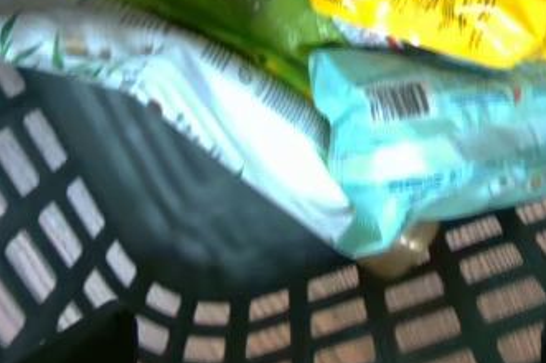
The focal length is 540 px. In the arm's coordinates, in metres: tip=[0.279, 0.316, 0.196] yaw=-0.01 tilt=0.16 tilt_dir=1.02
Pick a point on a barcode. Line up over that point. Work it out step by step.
Barcode: at (398, 101)
Going straight down, the gripper lands at: (306, 132)
Error right in the picture ~ 0.033 m
Error up in the picture ~ 0.014 m
Picture right, in the arm's axes = (cos(yaw), sin(yaw)) = (cos(-0.01), sin(-0.01)) = (1.000, -0.010)
Picture up, in the arm's axes = (-sin(yaw), cos(yaw)) = (0.010, 1.000)
Move = error right * picture right + error up * picture up = 0.033 * (1.000, -0.010) + 0.014 * (0.010, 1.000) = (0.033, 0.014) m
Goal = tip + move = (0.279, 0.316) + (0.033, 0.014) = (0.312, 0.330) m
Distance to move = sqrt(0.033**2 + 0.014**2) = 0.036 m
Lined up to begin with (within 0.02 m)? 0.036 >= 0.02, so no
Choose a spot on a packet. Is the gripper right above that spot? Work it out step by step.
Packet: at (449, 131)
Going straight down, the gripper lands at: (306, 132)
Error right in the picture ~ 0.054 m
Error up in the picture ~ 0.002 m
Picture right, in the arm's axes = (cos(yaw), sin(yaw)) = (cos(-0.01), sin(-0.01)) = (1.000, -0.010)
Picture up, in the arm's axes = (-sin(yaw), cos(yaw)) = (0.010, 1.000)
Move = error right * picture right + error up * picture up = 0.054 * (1.000, -0.010) + 0.002 * (0.010, 1.000) = (0.054, 0.001) m
Goal = tip + move = (0.279, 0.316) + (0.054, 0.001) = (0.333, 0.317) m
Distance to move = sqrt(0.054**2 + 0.001**2) = 0.054 m
Lined up (within 0.02 m)? 0.054 >= 0.02, so no
